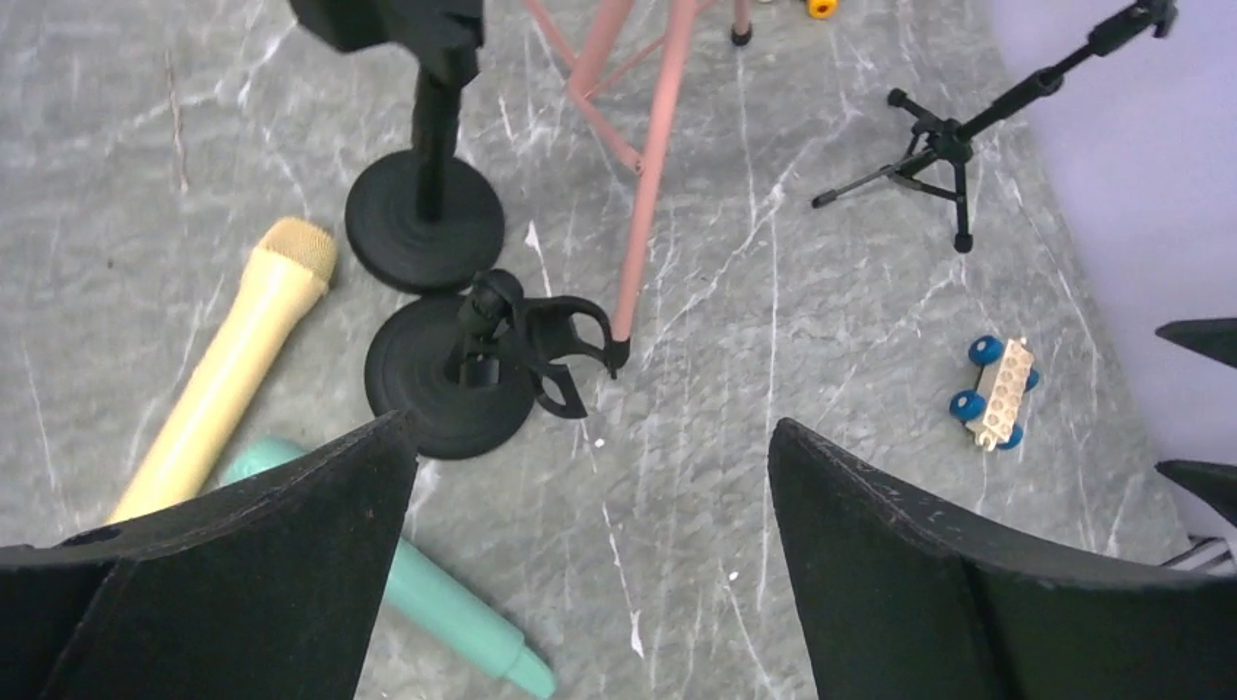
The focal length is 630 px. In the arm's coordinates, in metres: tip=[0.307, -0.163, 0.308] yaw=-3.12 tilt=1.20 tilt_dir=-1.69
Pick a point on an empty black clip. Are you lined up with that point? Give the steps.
Empty black clip: at (533, 336)
Going straight down, the gripper lands at: (458, 497)
Error right in the image ≈ 0.007 m
Error up in the image ≈ 0.057 m
Image right, in the arm's axes = (cos(yaw), sin(yaw)) = (cos(-3.12), sin(-3.12)) = (-1.000, -0.022)
Image up, in the arm's axes = (-sin(yaw), cos(yaw)) = (0.022, -1.000)
Move = error right × image right + error up × image up = 0.007 × (-1.000, -0.022) + 0.057 × (0.022, -1.000) = (-0.006, -0.057) m
Goal = tip + move = (0.307, -0.163) + (-0.006, -0.057) = (0.301, -0.220) m
Distance to move = √((-0.006)² + (-0.057)²) = 0.057 m
Lined up (within 0.02 m)? 0.057 ≥ 0.02, so no
